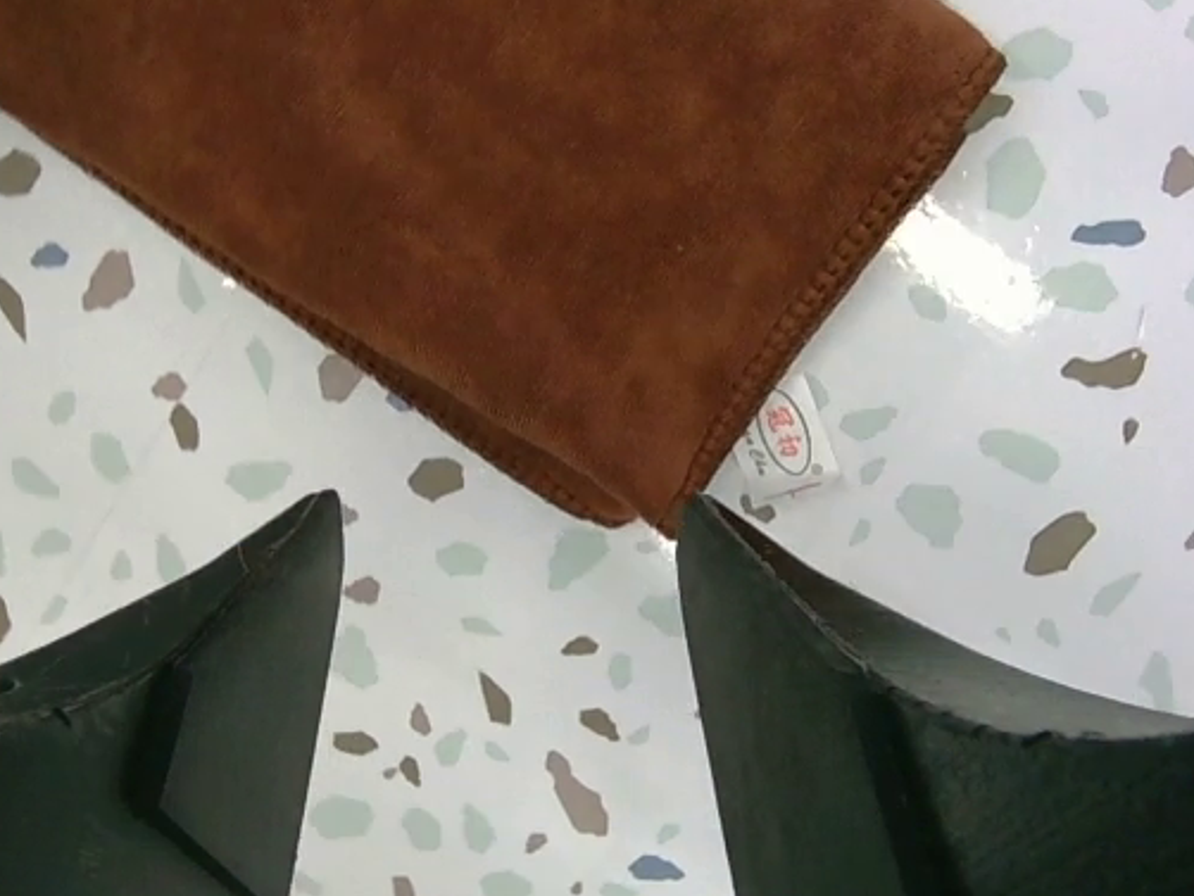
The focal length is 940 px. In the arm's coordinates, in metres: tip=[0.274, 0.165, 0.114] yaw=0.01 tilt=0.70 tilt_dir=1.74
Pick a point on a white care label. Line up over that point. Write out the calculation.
White care label: pixel (786, 455)
Going straight down, the gripper lands at: (555, 413)
Error right in the picture ≈ 0.059 m
Error up in the picture ≈ -0.015 m
Picture right, in the arm's axes = (cos(yaw), sin(yaw)) = (cos(0.01), sin(0.01)) = (1.000, 0.010)
Picture up, in the arm's axes = (-sin(yaw), cos(yaw)) = (-0.010, 1.000)
Move = error right × picture right + error up × picture up = 0.059 × (1.000, 0.010) + (-0.015) × (-0.010, 1.000) = (0.059, -0.014) m
Target = tip + move = (0.274, 0.165) + (0.059, -0.014) = (0.333, 0.151) m
Distance to move = √(0.059² + (-0.014)²) = 0.061 m
Already lined up (within 0.02 m)? 0.061 ≥ 0.02, so no
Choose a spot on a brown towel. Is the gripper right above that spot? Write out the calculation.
Brown towel: pixel (541, 105)
Going straight down, the gripper lands at: (555, 413)
Error right in the picture ≈ -0.004 m
Error up in the picture ≈ 0.073 m
Picture right, in the arm's axes = (cos(yaw), sin(yaw)) = (cos(0.01), sin(0.01)) = (1.000, 0.010)
Picture up, in the arm's axes = (-sin(yaw), cos(yaw)) = (-0.010, 1.000)
Move = error right × picture right + error up × picture up = -0.004 × (1.000, 0.010) + 0.073 × (-0.010, 1.000) = (-0.005, 0.073) m
Target = tip + move = (0.274, 0.165) + (-0.005, 0.073) = (0.269, 0.238) m
Distance to move = √((-0.005)² + 0.073²) = 0.073 m
Lined up (within 0.02 m)? 0.073 ≥ 0.02, so no
